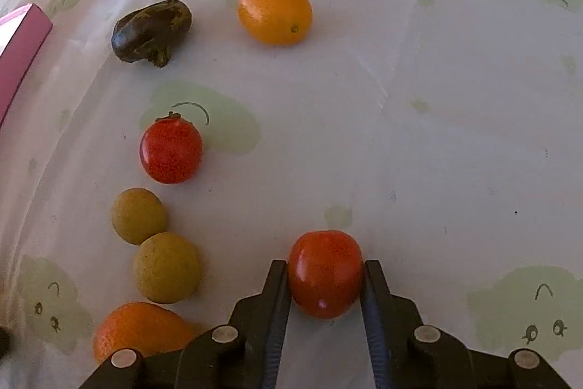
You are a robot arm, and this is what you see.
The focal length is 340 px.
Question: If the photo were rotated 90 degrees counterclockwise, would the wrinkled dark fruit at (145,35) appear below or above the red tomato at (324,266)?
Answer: Below

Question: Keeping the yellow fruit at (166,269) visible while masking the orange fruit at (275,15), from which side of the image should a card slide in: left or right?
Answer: Right

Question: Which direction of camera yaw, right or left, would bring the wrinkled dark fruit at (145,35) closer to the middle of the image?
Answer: Left

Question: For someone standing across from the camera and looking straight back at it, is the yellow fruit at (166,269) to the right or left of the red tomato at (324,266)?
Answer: Right

